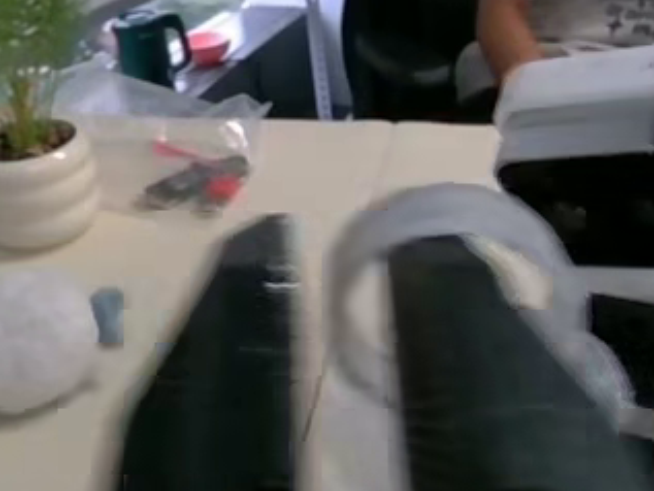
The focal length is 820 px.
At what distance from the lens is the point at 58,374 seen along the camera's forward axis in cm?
42.0

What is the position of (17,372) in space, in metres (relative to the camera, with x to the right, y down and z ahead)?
(-0.158, 0.065, 0.410)

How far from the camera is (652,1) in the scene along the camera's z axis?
1.12 metres

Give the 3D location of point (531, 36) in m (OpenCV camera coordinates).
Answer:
(0.281, -0.292, 1.141)

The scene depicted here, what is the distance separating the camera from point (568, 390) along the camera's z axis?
0.07 meters

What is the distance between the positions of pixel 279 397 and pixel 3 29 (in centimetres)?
49.7

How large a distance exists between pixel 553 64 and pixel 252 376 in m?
0.13

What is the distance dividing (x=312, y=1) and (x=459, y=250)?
1572 mm

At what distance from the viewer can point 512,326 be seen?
77 millimetres

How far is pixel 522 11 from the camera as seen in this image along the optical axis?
1.13 m

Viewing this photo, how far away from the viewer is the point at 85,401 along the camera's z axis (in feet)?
1.45

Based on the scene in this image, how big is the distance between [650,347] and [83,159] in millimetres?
464

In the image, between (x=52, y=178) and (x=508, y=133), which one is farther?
(x=52, y=178)

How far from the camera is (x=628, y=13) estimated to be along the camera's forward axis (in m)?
1.13

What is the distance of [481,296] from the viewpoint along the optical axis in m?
0.08

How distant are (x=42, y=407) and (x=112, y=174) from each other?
0.775 ft

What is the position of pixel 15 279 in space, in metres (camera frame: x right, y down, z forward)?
(-0.167, 0.019, 0.428)

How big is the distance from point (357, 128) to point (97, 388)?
0.37 metres

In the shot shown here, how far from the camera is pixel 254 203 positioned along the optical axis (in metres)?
0.62
